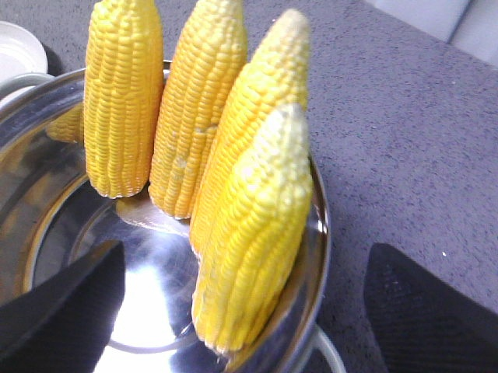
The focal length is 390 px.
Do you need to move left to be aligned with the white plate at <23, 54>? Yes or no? Yes
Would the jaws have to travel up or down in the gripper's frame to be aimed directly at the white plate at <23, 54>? Up
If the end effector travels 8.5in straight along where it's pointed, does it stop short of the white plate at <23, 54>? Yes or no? Yes
